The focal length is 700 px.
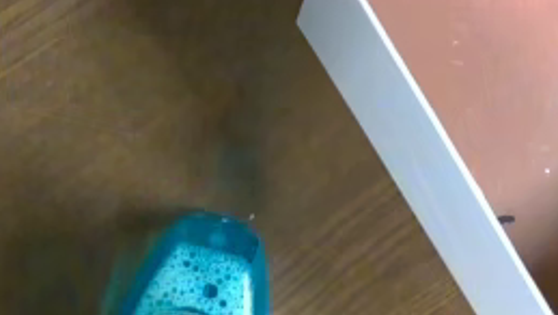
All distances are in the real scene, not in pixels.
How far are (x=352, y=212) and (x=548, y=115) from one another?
9.8cm

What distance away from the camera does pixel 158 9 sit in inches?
12.07

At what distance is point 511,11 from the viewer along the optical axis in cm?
31.6

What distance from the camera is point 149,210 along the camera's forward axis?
0.299m

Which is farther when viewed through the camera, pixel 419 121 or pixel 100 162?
pixel 100 162

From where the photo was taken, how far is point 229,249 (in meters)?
0.171

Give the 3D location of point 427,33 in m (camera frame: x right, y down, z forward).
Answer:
(0.065, -0.054, 0.314)

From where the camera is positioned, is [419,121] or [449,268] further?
[449,268]

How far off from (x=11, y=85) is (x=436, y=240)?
192 millimetres

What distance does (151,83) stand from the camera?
304 millimetres

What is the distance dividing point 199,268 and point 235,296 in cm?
1.1

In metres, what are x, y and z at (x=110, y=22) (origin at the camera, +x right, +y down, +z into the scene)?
(-0.072, -0.057, 0.305)

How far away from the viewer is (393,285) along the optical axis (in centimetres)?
30.3

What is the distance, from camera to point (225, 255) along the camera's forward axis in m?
0.169

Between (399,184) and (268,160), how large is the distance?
0.188 feet

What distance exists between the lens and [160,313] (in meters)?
0.165

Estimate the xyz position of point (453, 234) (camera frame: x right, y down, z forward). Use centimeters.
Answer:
(6.6, 2.9, 26.2)

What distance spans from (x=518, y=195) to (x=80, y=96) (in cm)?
19.5

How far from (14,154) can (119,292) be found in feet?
0.242

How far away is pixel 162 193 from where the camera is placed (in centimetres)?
30.0
